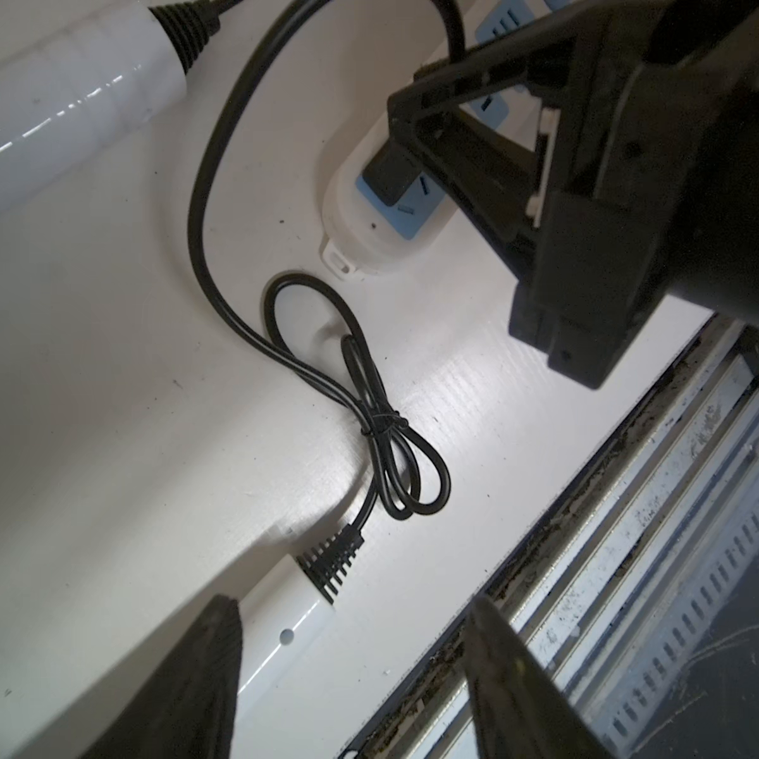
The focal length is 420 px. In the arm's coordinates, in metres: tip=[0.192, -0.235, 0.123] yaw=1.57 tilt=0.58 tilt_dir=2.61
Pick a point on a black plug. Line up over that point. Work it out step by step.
Black plug: at (394, 175)
Where the gripper would land: (279, 498)
Error right in the picture: about 0.044 m
Error up in the picture: about 0.133 m
Picture right, in the arm's axes = (cos(yaw), sin(yaw)) = (cos(1.57), sin(1.57)) = (0.001, 1.000)
Picture up, in the arm's axes = (-sin(yaw), cos(yaw)) = (-1.000, 0.001)
Move = error right * picture right + error up * picture up = 0.044 * (0.001, 1.000) + 0.133 * (-1.000, 0.001) = (-0.133, 0.044) m
New position = tip + move = (0.192, -0.235) + (-0.133, 0.044) = (0.059, -0.191) m
Length of the move = sqrt((-0.133)^2 + 0.044^2) = 0.140 m
Lined up to begin with (within 0.02 m)? 0.140 >= 0.02, so no
